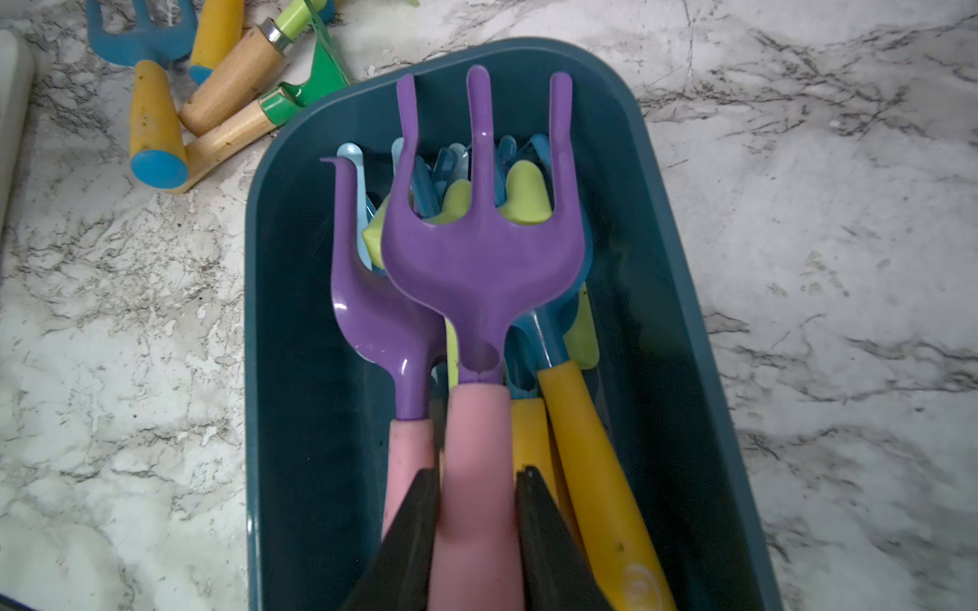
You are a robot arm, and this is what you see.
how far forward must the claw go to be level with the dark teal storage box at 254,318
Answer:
Roughly 0.059 meters
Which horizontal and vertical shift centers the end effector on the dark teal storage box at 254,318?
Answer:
Left by 0.092 meters, then up by 0.017 meters
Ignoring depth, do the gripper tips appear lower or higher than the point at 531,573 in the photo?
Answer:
Higher
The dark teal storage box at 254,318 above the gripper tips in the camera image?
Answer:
Yes
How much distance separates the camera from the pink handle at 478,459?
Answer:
Roughly 0.083 meters
